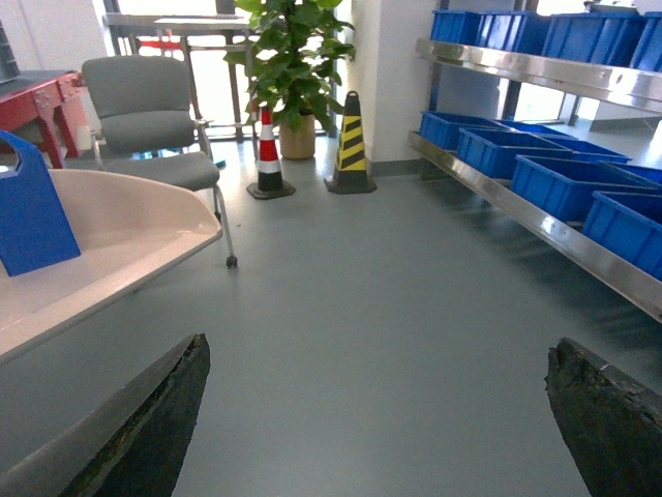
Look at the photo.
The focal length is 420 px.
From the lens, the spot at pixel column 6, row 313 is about 0.25 m away.
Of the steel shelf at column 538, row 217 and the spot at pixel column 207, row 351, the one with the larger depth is the steel shelf at column 538, row 217.
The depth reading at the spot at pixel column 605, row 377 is 0.08 m.
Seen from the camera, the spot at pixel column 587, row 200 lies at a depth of 1.62 m.
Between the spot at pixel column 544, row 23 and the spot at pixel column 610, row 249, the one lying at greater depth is the spot at pixel column 544, row 23.
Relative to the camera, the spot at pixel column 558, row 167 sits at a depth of 1.95 m.
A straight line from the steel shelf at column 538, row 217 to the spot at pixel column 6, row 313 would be 1.85 m long.
